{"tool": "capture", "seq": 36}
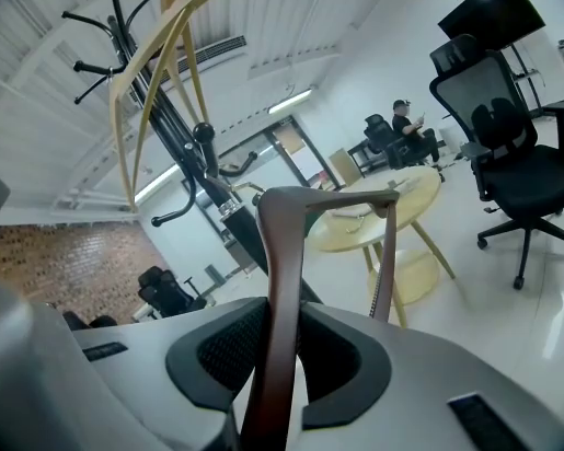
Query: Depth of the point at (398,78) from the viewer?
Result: 11.8 feet
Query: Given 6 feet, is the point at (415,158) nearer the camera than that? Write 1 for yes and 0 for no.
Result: 0
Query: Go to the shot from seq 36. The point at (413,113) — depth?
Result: 13.3 feet
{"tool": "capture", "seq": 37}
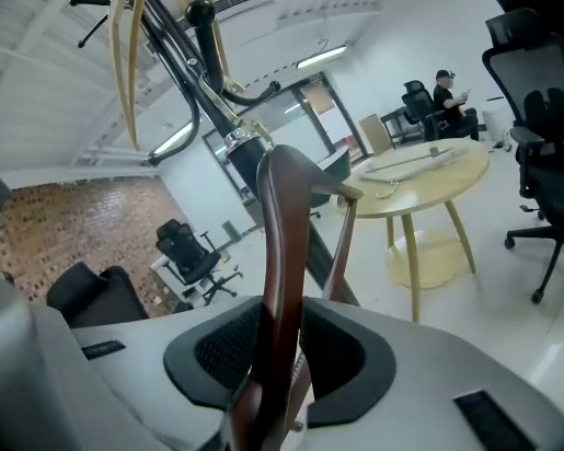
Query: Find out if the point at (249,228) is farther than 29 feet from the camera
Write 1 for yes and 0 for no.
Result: 0
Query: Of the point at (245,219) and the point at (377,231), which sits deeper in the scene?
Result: The point at (245,219)
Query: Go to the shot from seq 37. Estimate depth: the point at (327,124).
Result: 21.6 feet
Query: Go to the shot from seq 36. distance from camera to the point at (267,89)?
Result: 16.4 feet
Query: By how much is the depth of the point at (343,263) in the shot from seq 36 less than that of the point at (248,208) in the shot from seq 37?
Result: 8.5 feet
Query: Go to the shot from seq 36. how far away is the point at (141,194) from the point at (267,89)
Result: 18.6 feet
